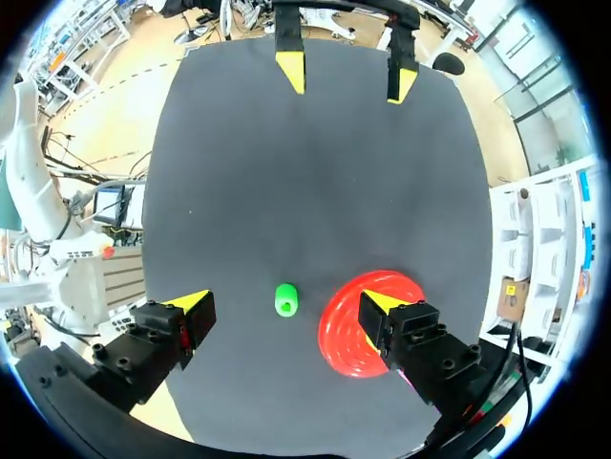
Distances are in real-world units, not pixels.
Query: how far the spot at x=448, y=173 from the spot at x=287, y=377
A rough figure will do. Tell me briefly.
Result: I get 17 inches.
Query: Need depth of the spot at x=243, y=191 from the camera. A rough figure will do. Tell me briefly.
Result: The depth is 10 inches.
Query: the spot at x=287, y=377 vs the spot at x=199, y=61, which is further away
Tell me briefly.
Result: The spot at x=199, y=61, by depth.
Query: need distance the spot at x=199, y=61 to the spot at x=437, y=246
A rough figure will do. Tell me briefly.
Result: roughly 22 inches
